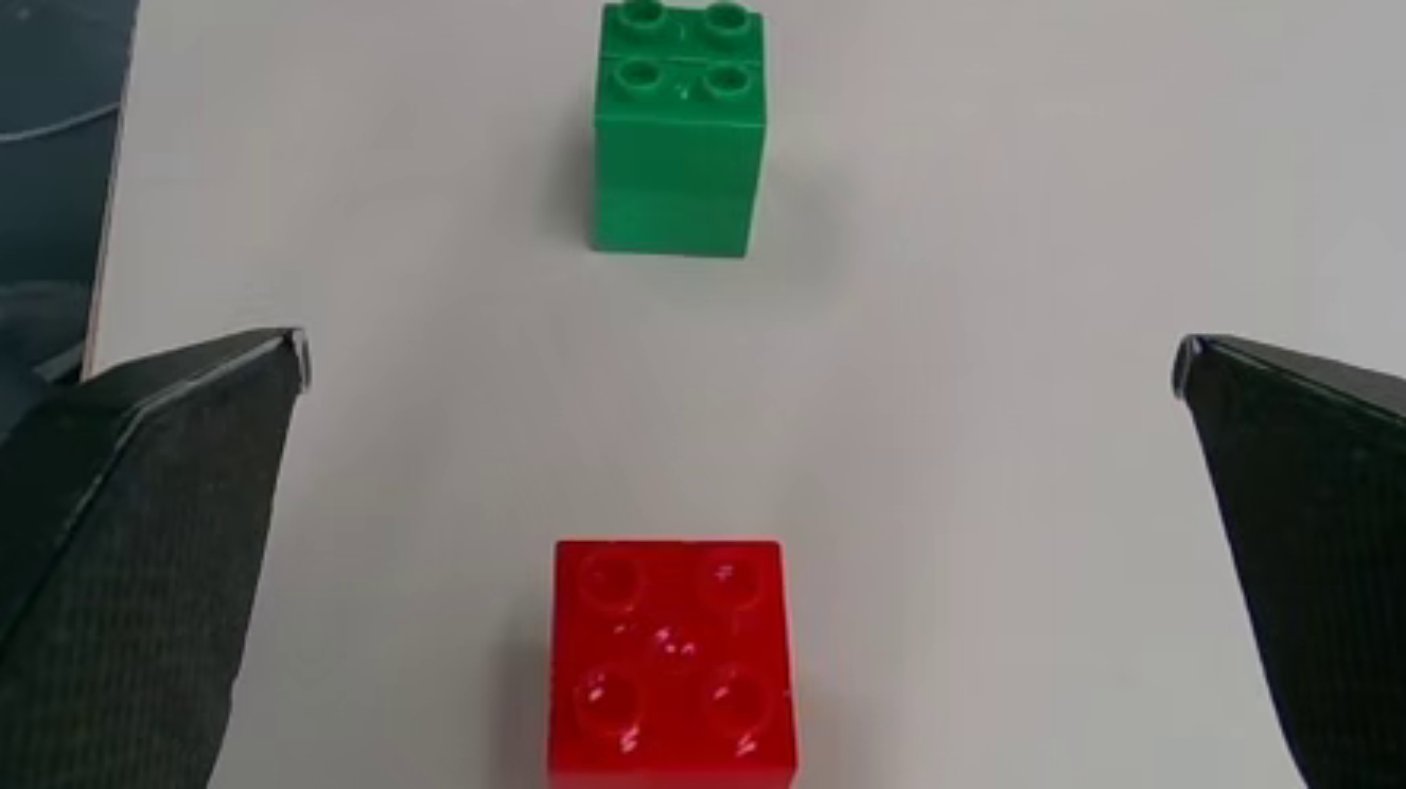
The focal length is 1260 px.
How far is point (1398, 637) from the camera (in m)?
0.07
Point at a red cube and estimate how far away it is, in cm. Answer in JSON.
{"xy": [675, 685], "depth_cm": 15.3}
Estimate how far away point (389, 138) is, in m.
0.27
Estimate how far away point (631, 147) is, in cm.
22.3
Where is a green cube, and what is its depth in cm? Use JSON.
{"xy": [679, 119], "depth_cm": 21.8}
